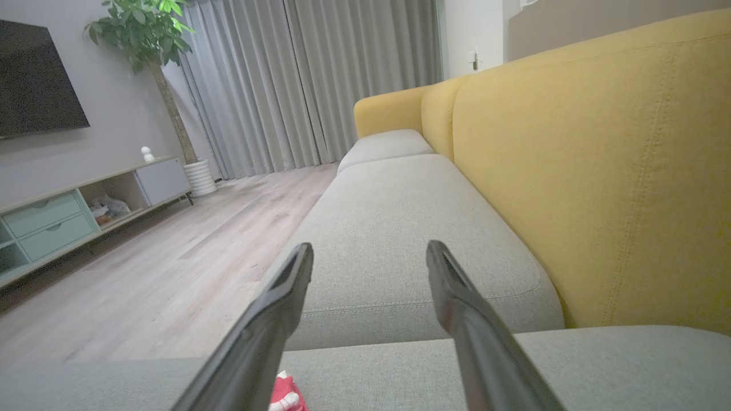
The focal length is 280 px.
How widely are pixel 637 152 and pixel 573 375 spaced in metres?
0.266

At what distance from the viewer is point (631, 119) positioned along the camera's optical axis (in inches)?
12.58

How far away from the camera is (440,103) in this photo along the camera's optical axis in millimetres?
1499

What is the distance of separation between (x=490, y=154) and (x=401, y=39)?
2.804 metres

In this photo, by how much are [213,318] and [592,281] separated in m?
1.142

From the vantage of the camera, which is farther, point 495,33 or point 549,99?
point 495,33

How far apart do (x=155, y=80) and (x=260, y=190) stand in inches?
56.57

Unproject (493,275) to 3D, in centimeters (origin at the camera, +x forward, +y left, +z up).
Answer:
(46.1, -20.8, -7.8)

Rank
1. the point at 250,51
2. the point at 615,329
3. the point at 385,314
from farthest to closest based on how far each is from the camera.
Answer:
the point at 250,51 → the point at 385,314 → the point at 615,329

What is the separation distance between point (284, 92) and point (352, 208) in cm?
304.4

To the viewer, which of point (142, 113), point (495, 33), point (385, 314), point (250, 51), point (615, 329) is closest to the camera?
point (615, 329)

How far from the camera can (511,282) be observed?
44.8 cm

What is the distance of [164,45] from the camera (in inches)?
95.70

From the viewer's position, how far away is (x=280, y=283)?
0.304 ft

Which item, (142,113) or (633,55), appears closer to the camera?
(633,55)

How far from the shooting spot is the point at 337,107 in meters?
3.288

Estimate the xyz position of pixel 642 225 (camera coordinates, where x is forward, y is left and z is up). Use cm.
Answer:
(33.7, -34.2, 0.3)

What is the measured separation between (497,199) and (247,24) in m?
3.508

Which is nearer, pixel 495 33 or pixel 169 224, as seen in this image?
pixel 495 33

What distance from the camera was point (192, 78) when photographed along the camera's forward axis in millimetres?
3260

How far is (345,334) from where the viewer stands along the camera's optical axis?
1.524 feet

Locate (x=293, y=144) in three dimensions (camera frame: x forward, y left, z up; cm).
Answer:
(349.8, 90.7, 105.0)

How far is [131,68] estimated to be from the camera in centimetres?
256.2
